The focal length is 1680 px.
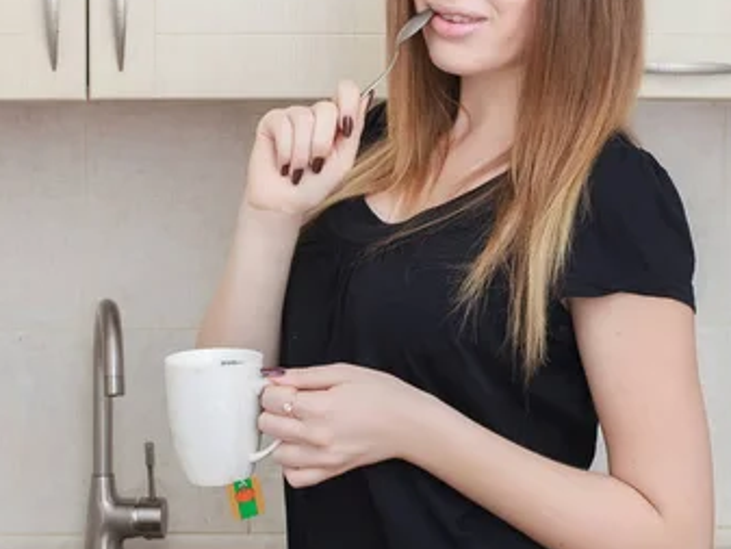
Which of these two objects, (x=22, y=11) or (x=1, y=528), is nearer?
(x=22, y=11)

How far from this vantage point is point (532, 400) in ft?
4.66

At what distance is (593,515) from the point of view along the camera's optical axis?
1346 millimetres

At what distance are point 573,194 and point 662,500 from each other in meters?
0.26

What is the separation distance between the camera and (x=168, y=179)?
2.22 meters

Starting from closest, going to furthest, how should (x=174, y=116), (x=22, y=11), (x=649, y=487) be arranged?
(x=649, y=487)
(x=22, y=11)
(x=174, y=116)

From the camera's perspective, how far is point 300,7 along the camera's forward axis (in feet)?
6.10

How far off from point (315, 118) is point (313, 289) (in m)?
0.18

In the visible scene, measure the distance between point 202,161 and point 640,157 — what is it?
91cm

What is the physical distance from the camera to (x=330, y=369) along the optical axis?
133cm

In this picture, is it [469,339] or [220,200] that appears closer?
[469,339]

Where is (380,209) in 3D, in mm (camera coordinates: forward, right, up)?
(1515, 14, 59)

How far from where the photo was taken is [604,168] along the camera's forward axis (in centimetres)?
141

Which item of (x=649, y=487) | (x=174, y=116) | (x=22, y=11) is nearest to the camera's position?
(x=649, y=487)

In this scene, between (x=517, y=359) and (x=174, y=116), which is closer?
(x=517, y=359)

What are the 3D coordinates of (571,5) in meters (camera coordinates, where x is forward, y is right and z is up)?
(1.41, 0.17, 0.23)

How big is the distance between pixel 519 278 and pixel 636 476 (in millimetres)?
183

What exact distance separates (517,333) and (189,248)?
3.05ft

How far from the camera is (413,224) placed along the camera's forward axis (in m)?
1.44

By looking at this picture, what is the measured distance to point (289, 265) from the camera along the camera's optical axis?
153cm

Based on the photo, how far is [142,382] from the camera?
2236 millimetres

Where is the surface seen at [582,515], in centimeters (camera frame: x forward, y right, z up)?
(135, 17, -19)

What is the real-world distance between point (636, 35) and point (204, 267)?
923mm
